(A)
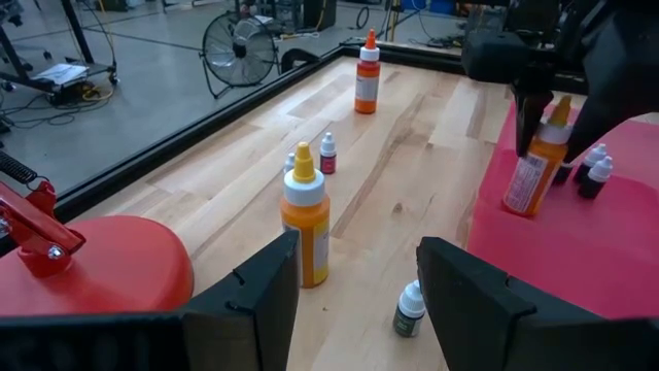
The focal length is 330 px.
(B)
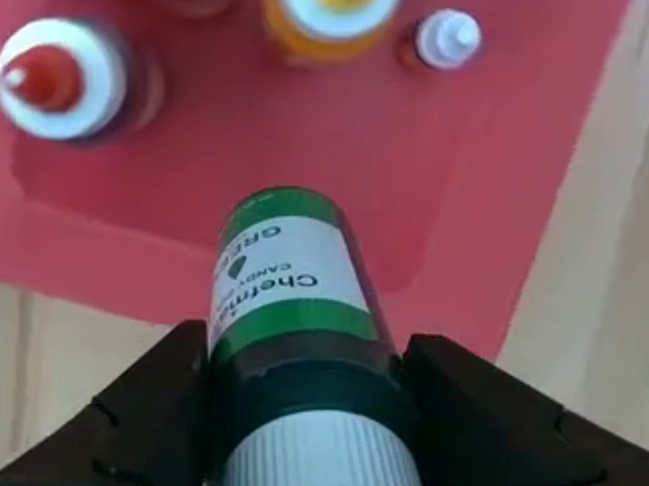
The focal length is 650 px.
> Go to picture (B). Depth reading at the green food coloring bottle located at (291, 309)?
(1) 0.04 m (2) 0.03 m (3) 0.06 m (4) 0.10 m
(4)
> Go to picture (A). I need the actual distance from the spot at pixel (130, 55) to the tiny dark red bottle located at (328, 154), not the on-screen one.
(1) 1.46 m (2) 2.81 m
(2)
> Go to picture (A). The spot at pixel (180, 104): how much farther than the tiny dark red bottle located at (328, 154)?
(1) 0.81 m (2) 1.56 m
(2)
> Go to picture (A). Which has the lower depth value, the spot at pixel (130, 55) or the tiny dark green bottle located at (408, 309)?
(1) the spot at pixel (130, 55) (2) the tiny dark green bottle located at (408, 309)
(2)
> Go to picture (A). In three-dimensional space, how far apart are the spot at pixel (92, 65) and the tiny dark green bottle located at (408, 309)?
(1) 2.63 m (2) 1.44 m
(1)
